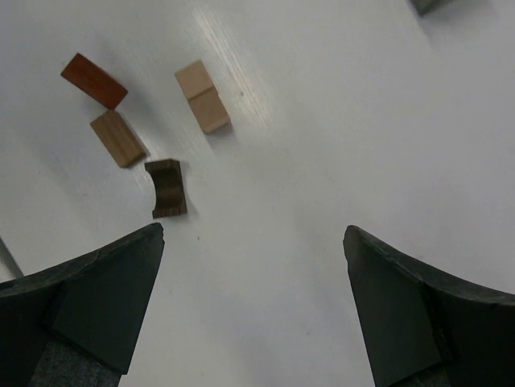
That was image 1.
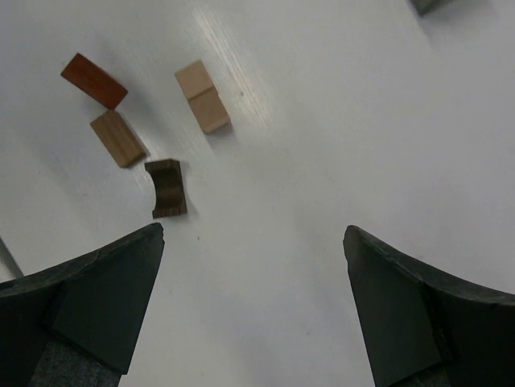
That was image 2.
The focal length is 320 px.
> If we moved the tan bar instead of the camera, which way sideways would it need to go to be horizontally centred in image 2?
Right
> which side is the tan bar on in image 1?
Left
